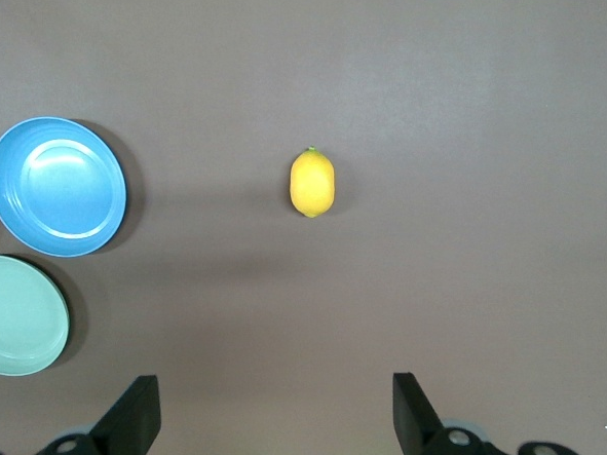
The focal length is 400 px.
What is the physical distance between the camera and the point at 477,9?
0.511m

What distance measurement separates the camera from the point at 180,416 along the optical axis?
2.112 feet

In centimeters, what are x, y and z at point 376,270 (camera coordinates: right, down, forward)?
(10.7, 6.4, 58.3)

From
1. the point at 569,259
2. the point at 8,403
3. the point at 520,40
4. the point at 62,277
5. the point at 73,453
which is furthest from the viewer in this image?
the point at 8,403

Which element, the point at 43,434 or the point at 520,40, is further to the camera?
the point at 43,434

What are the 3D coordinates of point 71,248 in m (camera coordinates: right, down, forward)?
(-0.339, 0.030, 0.575)

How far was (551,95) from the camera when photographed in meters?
0.527

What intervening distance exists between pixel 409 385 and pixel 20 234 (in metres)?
0.630

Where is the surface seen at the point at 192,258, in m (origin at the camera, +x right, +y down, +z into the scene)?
(-0.165, 0.046, 0.591)

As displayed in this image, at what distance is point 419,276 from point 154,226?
1.302 feet

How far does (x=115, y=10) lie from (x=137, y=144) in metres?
0.175

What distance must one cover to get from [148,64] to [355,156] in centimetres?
31.0

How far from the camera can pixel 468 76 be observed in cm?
52.7

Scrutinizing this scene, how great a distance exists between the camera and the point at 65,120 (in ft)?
1.765

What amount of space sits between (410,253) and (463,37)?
296mm

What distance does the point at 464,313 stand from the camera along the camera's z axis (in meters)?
0.590

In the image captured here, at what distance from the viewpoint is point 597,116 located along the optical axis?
0.529m

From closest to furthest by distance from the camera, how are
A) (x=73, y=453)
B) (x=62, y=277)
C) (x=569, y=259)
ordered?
(x=73, y=453) → (x=569, y=259) → (x=62, y=277)

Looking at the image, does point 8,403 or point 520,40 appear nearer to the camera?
point 520,40

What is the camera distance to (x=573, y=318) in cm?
58.4

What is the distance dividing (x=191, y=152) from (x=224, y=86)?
0.332 ft

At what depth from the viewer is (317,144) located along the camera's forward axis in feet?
1.812

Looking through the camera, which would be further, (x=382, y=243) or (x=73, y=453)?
(x=382, y=243)
